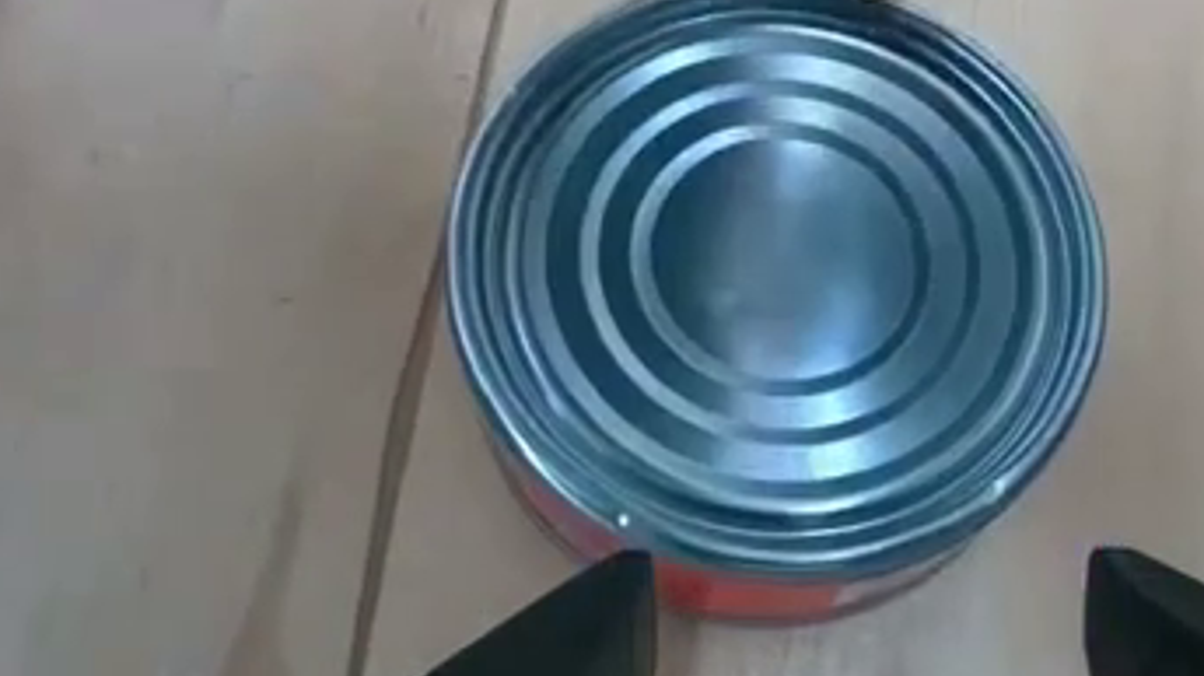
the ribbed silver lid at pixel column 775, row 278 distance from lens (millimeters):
136
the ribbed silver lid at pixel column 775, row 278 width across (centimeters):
8.0
